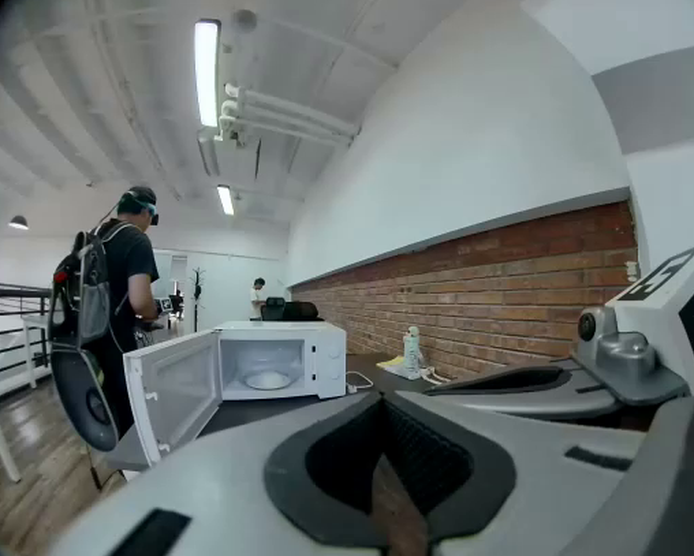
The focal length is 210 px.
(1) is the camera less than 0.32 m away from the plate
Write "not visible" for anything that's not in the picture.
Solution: No.
